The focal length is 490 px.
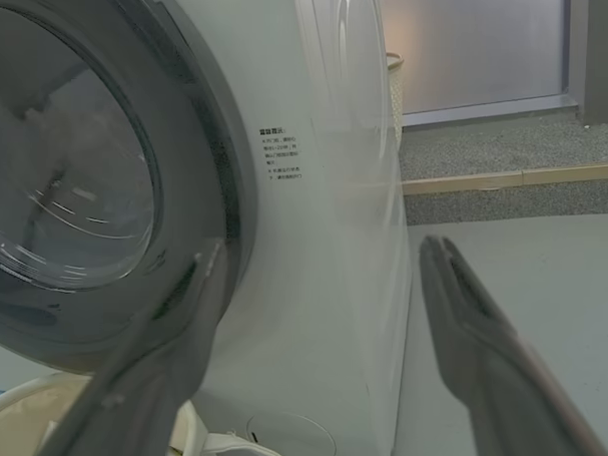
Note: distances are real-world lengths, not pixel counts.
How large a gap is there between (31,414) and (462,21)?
1.202 m

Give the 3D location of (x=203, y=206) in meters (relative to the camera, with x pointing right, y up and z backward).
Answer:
(-0.088, 0.019, -0.433)

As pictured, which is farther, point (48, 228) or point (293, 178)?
point (48, 228)

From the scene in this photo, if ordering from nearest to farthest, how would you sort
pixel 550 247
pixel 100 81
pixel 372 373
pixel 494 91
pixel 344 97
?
1. pixel 100 81
2. pixel 344 97
3. pixel 372 373
4. pixel 550 247
5. pixel 494 91

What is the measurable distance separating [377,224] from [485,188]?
56.6cm

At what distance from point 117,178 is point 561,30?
1.146 m

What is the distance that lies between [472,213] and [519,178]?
131mm

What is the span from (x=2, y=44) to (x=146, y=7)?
21.4 cm

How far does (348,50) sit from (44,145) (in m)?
0.340

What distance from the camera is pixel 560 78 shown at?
123.1cm

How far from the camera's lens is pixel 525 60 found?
1223 mm

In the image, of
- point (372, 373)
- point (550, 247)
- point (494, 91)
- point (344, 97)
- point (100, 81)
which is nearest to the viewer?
point (100, 81)

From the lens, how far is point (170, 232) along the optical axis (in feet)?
1.559

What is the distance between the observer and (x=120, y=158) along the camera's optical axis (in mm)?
507

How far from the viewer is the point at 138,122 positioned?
1.402ft

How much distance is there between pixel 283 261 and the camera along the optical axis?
0.483m

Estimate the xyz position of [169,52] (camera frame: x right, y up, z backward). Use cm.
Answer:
(-10.1, 13.1, -36.1)

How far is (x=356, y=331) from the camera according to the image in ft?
1.669

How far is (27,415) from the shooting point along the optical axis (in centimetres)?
64.9

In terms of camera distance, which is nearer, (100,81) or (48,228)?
(100,81)

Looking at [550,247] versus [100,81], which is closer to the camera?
[100,81]

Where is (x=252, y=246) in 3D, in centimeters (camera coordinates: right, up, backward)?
(-4.9, -1.6, -47.3)

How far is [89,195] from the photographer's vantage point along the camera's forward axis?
0.547 m
